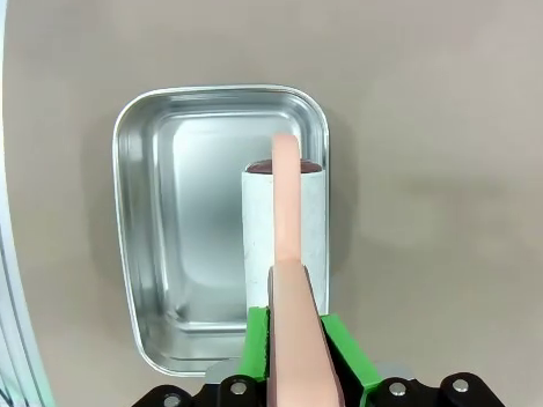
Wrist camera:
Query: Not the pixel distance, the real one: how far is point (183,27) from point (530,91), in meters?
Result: 0.280m
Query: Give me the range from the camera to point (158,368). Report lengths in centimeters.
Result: 25.9cm
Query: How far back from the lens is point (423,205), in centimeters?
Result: 31.0cm
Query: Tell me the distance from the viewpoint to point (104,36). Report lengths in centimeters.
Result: 28.0cm
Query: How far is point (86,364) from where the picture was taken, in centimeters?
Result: 32.2cm
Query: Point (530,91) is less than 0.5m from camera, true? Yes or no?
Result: yes
